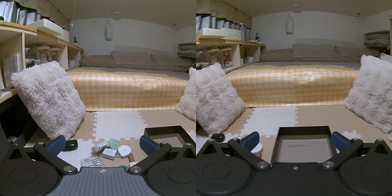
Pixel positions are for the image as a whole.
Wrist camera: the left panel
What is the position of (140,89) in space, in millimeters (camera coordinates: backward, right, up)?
(-661, 265, 54)

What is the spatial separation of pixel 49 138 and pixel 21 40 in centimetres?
48.0

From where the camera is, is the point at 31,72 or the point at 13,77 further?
the point at 31,72

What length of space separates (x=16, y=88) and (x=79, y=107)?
32.9cm

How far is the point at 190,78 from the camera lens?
1.996 feet

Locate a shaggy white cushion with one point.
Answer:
(48, 99)

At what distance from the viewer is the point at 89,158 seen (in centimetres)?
36.8

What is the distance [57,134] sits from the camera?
0.431 meters

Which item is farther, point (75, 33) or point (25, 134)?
point (75, 33)

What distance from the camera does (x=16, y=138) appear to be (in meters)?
0.411

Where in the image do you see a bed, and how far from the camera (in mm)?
(127, 88), 665 mm

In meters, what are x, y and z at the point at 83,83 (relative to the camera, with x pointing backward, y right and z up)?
(-0.670, -0.090, 0.086)

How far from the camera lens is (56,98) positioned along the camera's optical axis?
17.70 inches

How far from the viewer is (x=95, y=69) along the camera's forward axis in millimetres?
1569

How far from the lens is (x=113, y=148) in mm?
392

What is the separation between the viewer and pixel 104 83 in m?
0.664

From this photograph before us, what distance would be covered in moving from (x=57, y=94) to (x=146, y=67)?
159.2 centimetres

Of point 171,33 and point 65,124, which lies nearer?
point 65,124

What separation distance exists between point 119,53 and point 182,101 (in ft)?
4.739
